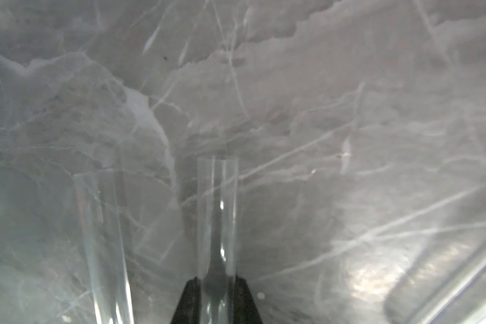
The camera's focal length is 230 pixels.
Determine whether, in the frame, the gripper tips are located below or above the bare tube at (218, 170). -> Below.
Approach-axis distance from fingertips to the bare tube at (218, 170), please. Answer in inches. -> Approx. 0.7 inches.
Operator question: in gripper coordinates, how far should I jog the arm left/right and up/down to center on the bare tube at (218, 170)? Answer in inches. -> 0.1 inches to the left / 1.7 inches up.
